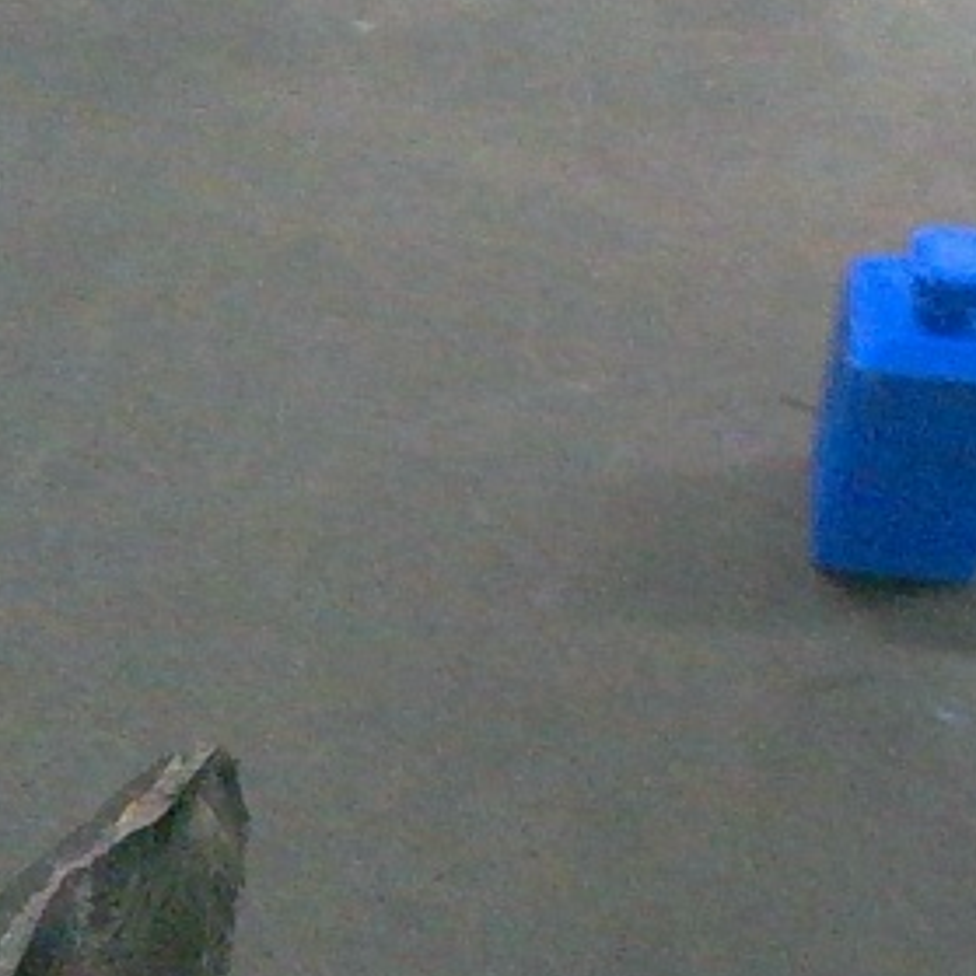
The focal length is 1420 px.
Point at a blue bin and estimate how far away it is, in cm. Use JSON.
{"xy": [939, 355], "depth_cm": 33.3}
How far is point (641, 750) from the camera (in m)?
0.330
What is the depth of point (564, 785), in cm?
32.2
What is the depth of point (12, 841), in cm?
30.0
